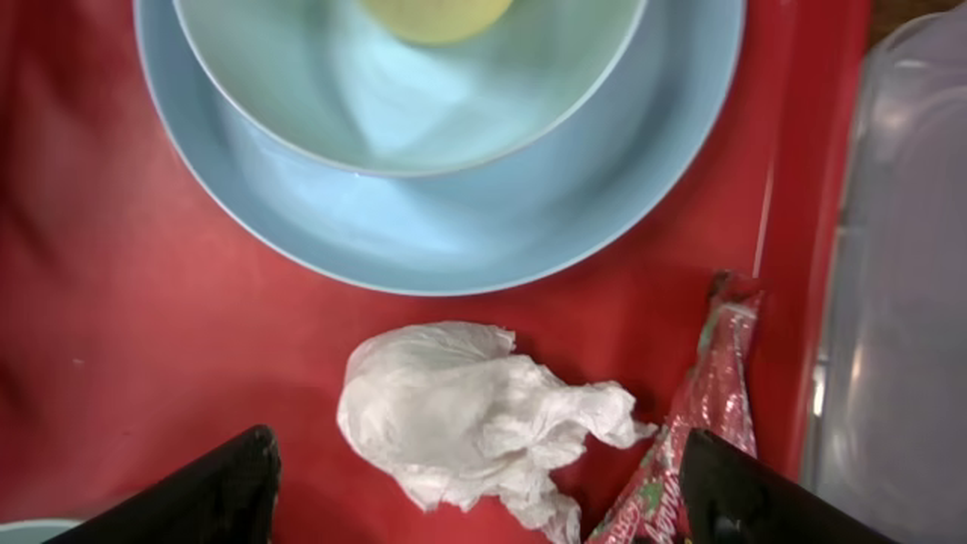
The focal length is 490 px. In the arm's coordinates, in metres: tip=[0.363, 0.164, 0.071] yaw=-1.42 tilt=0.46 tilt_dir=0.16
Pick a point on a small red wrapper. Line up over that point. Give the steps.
Small red wrapper: pixel (645, 519)
Spot straight below the gripper: (479, 393)
Offset right in the image: about 0.056 m
Offset up in the image: about -0.047 m
Image right, in the arm's axes = (cos(yaw), sin(yaw)) = (cos(-1.42), sin(-1.42)) = (0.150, -0.989)
Image up, in the arm's axes = (-sin(yaw), cos(yaw)) = (0.989, 0.150)
Move = offset right * image right + offset up * image up = 0.056 * (0.150, -0.989) + (-0.047) * (0.989, 0.150) = (-0.038, -0.062) m
Goal = tip + move = (0.363, 0.164) + (-0.038, -0.062) = (0.325, 0.102) m
Distance to move = sqrt((-0.038)^2 + (-0.062)^2) = 0.073 m
Lined up before the move (within 0.02 m)? 0.073 >= 0.02, so no
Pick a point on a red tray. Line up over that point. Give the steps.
Red tray: pixel (179, 339)
Spot straight below the gripper: (479, 393)
Offset right in the image: about -0.108 m
Offset up in the image: about 0.012 m
Image right, in the arm's axes = (cos(yaw), sin(yaw)) = (cos(-1.42), sin(-1.42)) = (0.150, -0.989)
Image up, in the arm's axes = (-sin(yaw), cos(yaw)) = (0.989, 0.150)
Move = offset right * image right + offset up * image up = -0.108 * (0.150, -0.989) + 0.012 * (0.989, 0.150) = (-0.004, 0.109) m
Goal = tip + move = (0.363, 0.164) + (-0.004, 0.109) = (0.359, 0.273) m
Distance to move = sqrt((-0.004)^2 + 0.109^2) = 0.109 m
Lined up before the move (within 0.02 m)? 0.109 >= 0.02, so no
